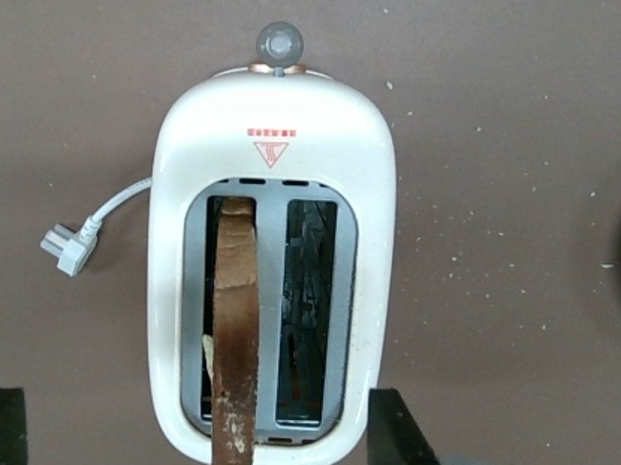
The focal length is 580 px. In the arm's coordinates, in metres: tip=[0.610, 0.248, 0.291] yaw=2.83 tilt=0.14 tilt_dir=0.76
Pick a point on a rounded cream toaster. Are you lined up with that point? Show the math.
Rounded cream toaster: pixel (276, 153)
Spot straight below the gripper: (224, 285)
Error right in the image ≈ 0.022 m
Error up in the image ≈ 0.048 m
Image right, in the arm's axes = (cos(yaw), sin(yaw)) = (cos(2.83), sin(2.83)) = (-0.952, 0.307)
Image up, in the arm's axes = (-sin(yaw), cos(yaw)) = (-0.307, -0.952)
Move = error right · image right + error up · image up = 0.022 · (-0.952, 0.307) + 0.048 · (-0.307, -0.952) = (-0.036, -0.039) m
New position = tip + move = (0.610, 0.248) + (-0.036, -0.039) = (0.574, 0.209) m
Length of the move = √((-0.036)² + (-0.039)²) = 0.053 m
Lined up (within 0.02 m)? 0.053 ≥ 0.02, so no
